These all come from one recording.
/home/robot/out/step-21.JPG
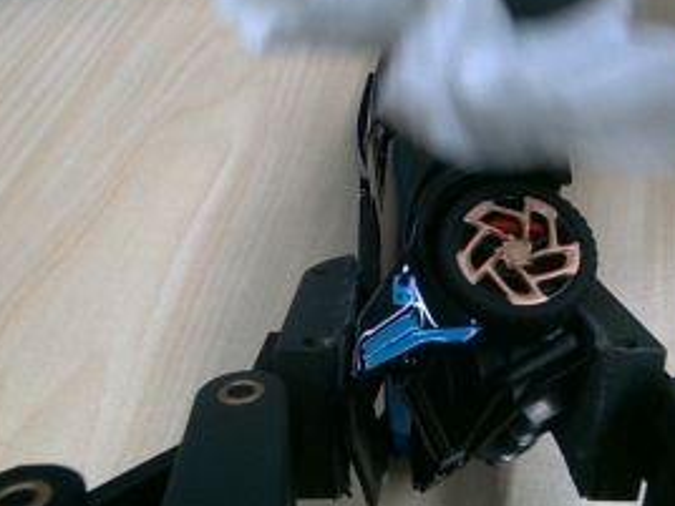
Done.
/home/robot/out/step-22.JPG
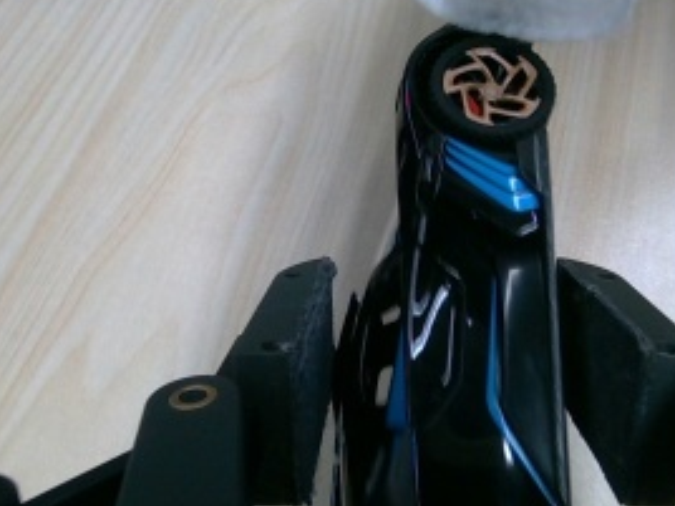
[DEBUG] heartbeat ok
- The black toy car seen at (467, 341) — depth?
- 3.1 inches
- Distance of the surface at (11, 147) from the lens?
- 7.4 inches
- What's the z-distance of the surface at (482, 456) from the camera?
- 2.9 inches
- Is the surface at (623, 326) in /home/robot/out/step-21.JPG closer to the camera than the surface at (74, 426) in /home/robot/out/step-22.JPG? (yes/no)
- yes
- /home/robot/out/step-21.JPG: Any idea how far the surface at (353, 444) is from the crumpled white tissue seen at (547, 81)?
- 2.2 inches
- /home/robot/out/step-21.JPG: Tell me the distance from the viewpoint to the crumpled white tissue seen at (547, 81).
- 2.6 inches
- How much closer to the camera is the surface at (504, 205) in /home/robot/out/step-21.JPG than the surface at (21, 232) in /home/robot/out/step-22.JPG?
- 3.9 inches
